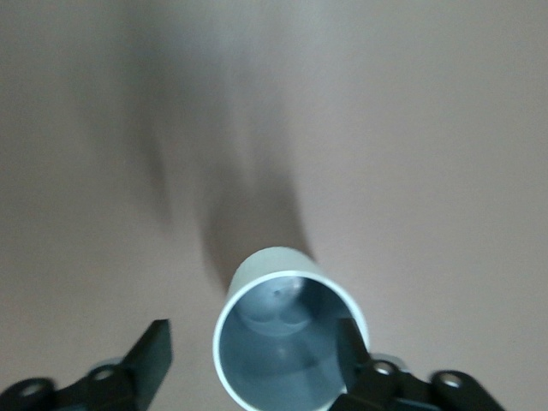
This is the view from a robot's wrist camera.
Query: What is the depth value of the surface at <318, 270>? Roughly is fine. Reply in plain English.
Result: 8 inches or so.
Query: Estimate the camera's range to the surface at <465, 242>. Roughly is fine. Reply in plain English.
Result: Roughly 10 inches from the viewpoint.
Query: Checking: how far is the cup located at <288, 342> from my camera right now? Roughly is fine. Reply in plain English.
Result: Close to 9 inches.
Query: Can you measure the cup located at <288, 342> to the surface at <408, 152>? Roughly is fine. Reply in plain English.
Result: ~7 inches
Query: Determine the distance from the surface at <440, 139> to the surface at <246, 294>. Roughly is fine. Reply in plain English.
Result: I'd say 7 inches.
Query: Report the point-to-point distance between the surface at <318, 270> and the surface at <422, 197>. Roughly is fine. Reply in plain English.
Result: 4 inches or so.
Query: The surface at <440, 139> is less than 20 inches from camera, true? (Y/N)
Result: Y.
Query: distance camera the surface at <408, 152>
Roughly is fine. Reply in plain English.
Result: The surface at <408, 152> sits about 10 inches away.
